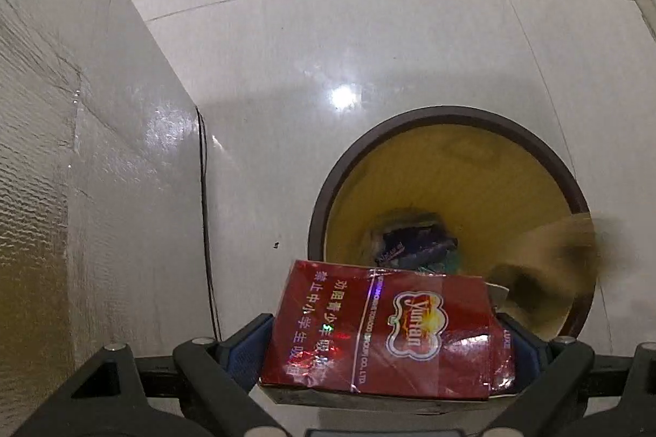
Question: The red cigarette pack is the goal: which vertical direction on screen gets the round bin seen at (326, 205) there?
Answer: Down

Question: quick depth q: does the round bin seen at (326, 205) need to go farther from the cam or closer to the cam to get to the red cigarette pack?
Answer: Closer

